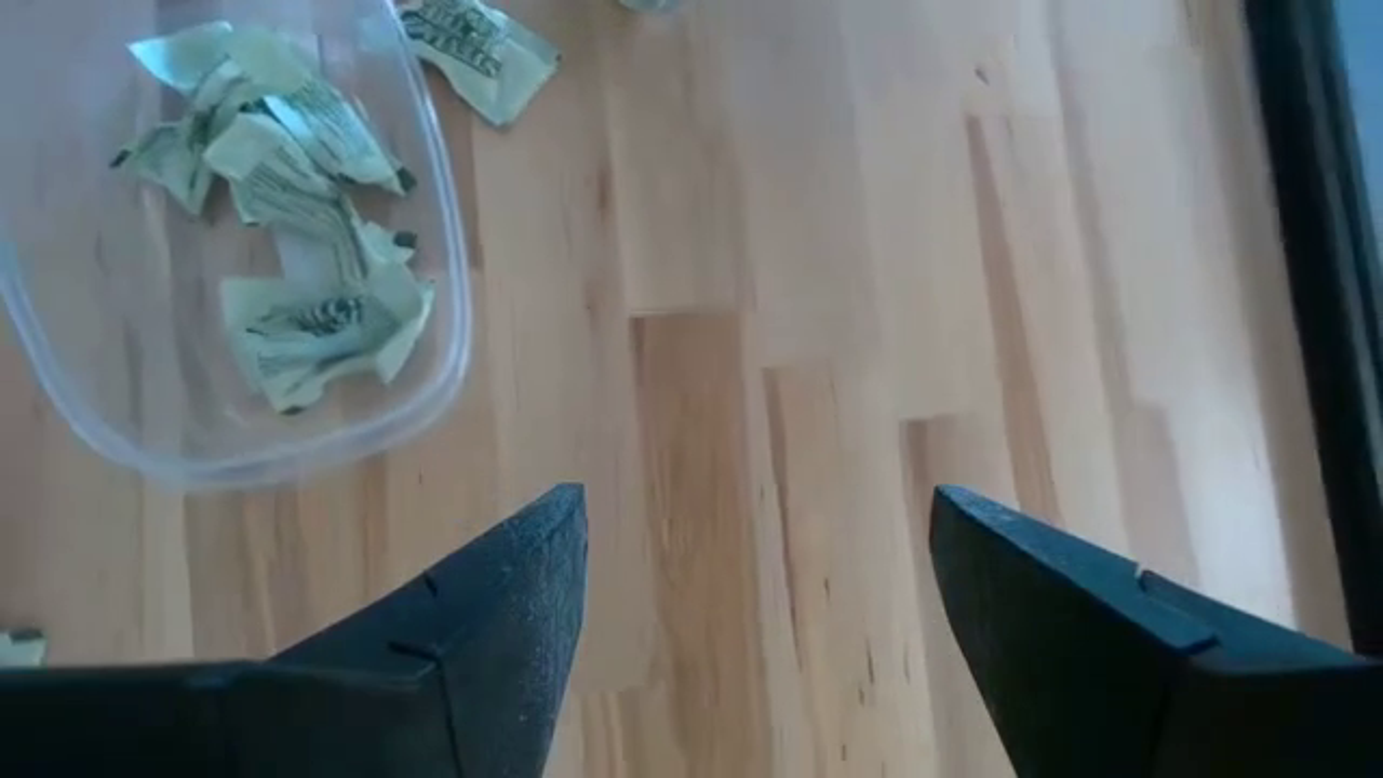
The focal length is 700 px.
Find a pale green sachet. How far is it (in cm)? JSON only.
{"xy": [310, 336], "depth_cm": 20.6}
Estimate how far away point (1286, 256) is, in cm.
28.8
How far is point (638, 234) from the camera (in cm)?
23.2
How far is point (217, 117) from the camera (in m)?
0.20
